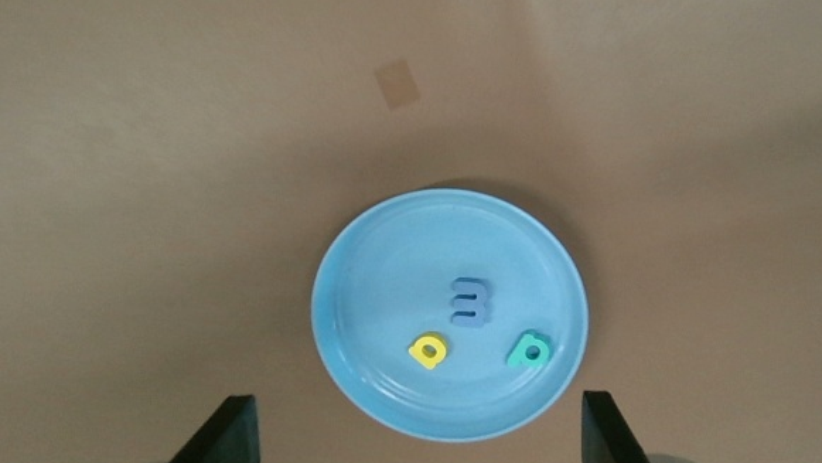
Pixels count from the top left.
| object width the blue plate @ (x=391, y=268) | 19.6 cm |
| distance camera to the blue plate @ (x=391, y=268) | 40.3 cm |
